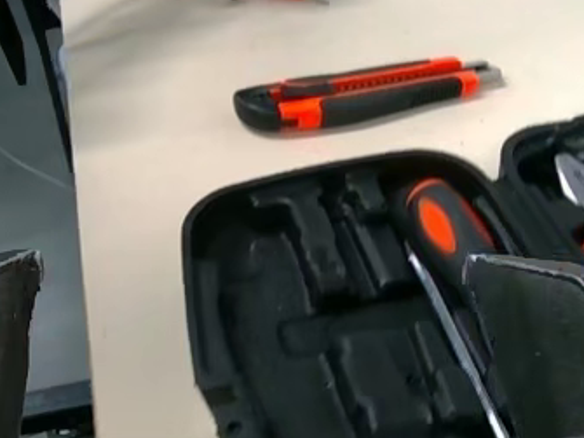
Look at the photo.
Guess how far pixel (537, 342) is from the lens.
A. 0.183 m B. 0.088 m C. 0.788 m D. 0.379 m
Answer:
B
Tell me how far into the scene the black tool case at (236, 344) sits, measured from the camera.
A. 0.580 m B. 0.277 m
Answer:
B
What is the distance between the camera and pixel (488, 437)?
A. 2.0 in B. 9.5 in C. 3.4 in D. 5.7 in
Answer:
B
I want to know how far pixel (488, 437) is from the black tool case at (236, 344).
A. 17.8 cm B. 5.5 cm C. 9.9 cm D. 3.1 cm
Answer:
C
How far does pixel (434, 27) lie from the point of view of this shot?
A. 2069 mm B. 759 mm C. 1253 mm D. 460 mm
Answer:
D
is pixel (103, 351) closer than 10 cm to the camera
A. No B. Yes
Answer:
A
